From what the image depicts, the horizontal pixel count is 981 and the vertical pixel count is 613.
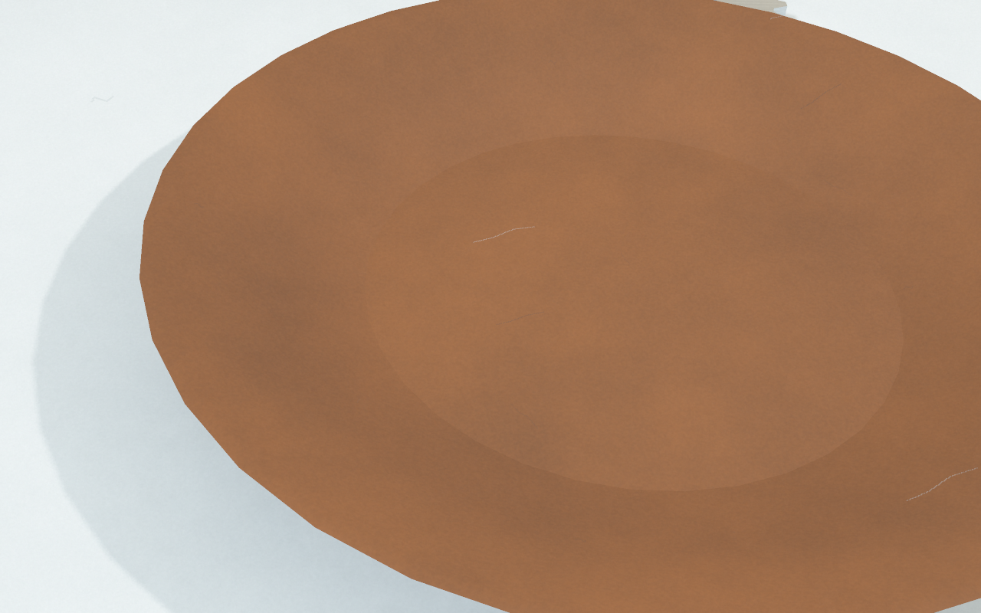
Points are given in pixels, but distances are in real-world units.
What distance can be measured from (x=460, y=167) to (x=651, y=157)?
5.0 centimetres

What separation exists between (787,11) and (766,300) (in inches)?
5.96

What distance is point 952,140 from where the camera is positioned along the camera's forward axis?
0.296 m

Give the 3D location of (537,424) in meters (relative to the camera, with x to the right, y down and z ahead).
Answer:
(0.009, 0.024, 0.237)

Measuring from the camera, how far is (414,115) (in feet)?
1.008

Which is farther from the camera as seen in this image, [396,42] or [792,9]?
[792,9]

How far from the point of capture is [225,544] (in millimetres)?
216

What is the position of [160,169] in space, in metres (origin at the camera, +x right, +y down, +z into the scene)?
(-0.084, -0.035, 0.302)

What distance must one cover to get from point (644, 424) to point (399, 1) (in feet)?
0.630

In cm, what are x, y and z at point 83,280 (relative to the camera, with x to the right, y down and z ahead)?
(-9.2, -0.6, 26.9)

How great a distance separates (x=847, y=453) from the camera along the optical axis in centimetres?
23.3

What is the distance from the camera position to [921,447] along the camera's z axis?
23.1 cm

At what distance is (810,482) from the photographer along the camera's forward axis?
0.226 meters

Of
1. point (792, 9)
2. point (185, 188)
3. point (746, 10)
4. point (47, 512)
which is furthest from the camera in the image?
point (792, 9)

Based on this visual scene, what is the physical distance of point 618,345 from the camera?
0.255 meters

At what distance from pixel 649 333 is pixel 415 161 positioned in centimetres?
8.0

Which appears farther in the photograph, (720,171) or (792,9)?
(792,9)

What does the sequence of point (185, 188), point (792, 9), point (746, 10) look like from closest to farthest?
point (185, 188) < point (746, 10) < point (792, 9)

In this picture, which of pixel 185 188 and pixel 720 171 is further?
pixel 720 171

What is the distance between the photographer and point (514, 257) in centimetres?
27.6

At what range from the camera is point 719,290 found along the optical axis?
0.270m

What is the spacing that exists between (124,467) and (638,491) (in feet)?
0.324

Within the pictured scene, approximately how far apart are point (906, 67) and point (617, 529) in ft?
0.550
